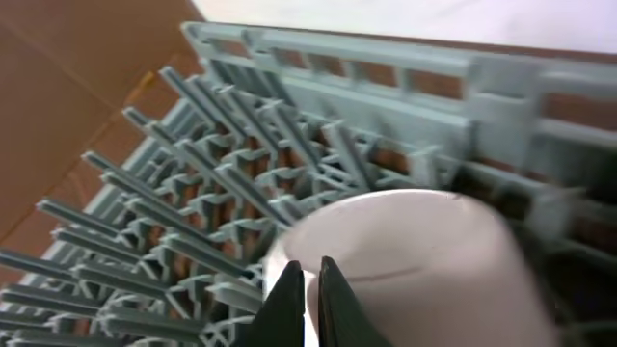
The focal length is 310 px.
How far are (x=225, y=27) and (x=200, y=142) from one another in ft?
0.39

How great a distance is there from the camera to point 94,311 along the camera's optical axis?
277mm

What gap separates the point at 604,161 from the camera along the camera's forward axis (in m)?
0.15

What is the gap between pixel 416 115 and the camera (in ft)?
0.69

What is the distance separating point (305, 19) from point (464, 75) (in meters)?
0.30

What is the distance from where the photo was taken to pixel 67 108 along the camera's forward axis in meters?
0.46

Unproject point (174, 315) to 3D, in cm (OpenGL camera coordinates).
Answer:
(-10.7, -11.6, -25.2)

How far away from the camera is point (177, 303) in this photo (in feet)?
0.83

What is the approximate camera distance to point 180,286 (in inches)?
10.25

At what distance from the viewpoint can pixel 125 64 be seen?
0.50m

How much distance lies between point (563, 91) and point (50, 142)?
0.59 meters

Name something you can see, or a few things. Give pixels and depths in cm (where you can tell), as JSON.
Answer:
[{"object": "brown table", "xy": [67, 106], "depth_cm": 45.9}, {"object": "white bowl", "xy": [423, 260]}, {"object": "grey dish rack", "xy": [387, 87], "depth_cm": 21.8}]

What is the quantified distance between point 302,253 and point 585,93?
13.9 centimetres

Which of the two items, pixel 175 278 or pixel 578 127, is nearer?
pixel 578 127

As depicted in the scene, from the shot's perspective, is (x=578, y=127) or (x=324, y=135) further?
(x=324, y=135)

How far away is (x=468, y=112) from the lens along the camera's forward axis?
0.18 m

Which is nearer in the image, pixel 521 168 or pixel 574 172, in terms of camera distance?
pixel 574 172

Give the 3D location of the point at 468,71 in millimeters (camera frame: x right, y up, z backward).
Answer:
(83, 51, -159)
